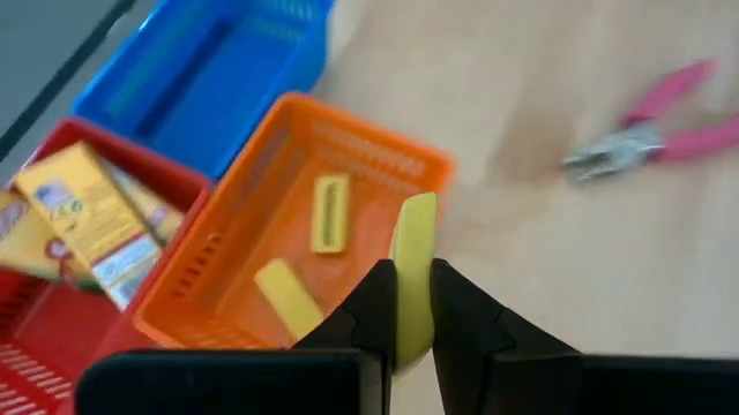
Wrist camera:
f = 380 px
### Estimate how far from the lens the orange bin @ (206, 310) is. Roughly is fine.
Approx. 228 mm.

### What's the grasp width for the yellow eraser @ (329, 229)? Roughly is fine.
Approx. 23 mm.

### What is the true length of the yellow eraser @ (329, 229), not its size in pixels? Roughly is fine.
Approx. 53 mm.

